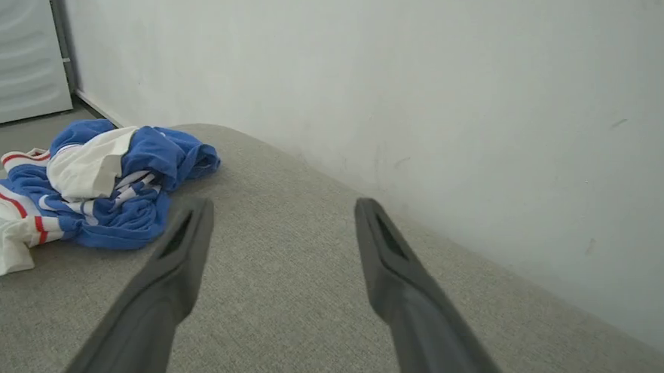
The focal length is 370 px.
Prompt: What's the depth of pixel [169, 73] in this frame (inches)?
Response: 34.1 in.

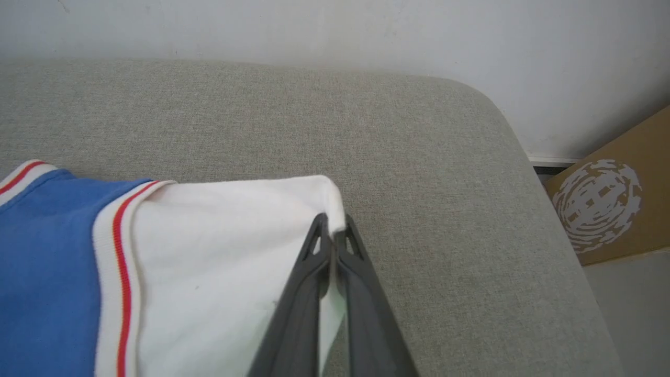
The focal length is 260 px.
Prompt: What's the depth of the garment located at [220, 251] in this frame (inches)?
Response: 5.7 in.

